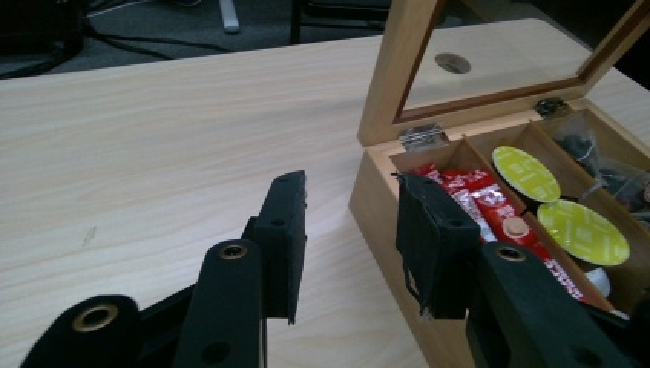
**Question:** From the camera, how far is the point at (581,249)? Answer in centimeters.
**Answer:** 20.0 cm

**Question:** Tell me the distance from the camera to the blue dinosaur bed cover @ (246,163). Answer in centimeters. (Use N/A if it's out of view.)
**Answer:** N/A

**Question:** How much distance separates the camera from the counter @ (154,144)? Answer in centimeters. (Use N/A if it's out of view.)
**Answer:** 31.1 cm

